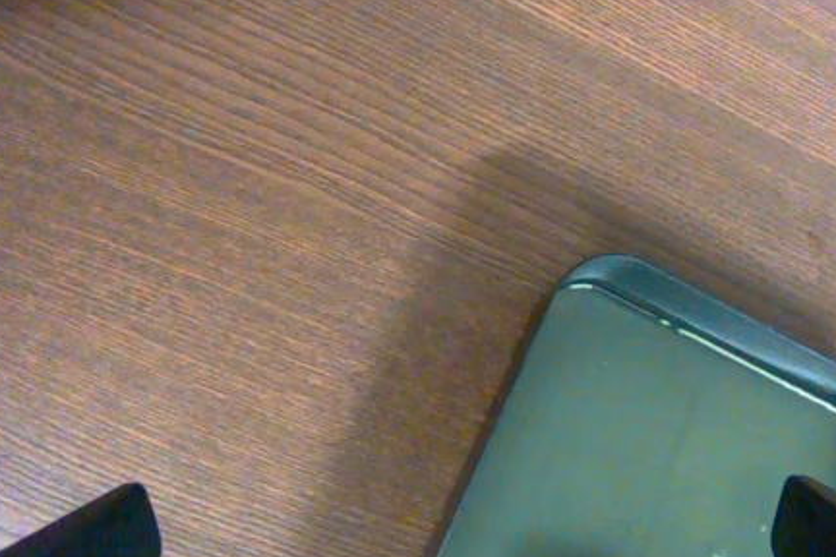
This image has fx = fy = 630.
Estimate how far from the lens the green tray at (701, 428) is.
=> Approximately 0.256 m
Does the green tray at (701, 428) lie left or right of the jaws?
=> Right
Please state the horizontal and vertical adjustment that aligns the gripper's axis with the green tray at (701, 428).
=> Right 0.095 m; down 0.090 m
